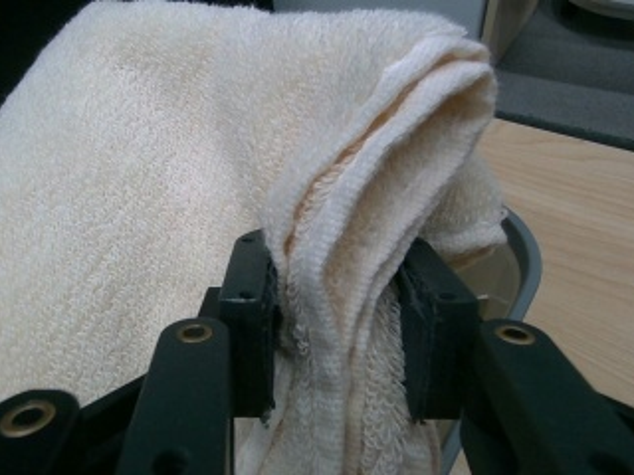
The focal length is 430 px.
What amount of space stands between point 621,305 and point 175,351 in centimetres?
26.8

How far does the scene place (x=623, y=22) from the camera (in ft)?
4.934

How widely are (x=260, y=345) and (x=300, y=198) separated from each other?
0.027 meters

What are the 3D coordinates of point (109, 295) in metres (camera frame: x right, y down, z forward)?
(-0.052, 0.015, 0.105)

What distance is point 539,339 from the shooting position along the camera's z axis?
6.9 cm

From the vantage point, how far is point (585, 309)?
251mm

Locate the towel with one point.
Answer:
(169, 149)

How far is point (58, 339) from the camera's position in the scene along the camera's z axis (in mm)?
103

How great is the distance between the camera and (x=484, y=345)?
0.226 feet

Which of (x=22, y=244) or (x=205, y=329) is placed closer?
(x=205, y=329)

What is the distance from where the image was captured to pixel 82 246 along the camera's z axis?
0.109 m

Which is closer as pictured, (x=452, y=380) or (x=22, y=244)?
(x=452, y=380)

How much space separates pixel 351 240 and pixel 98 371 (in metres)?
0.070

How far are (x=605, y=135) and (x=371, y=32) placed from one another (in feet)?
4.416

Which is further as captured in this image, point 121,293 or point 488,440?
point 121,293

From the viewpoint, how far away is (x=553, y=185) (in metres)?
0.312

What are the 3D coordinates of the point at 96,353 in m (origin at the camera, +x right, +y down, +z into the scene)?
(-0.054, 0.028, 0.101)

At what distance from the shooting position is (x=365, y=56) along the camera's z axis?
0.081 m
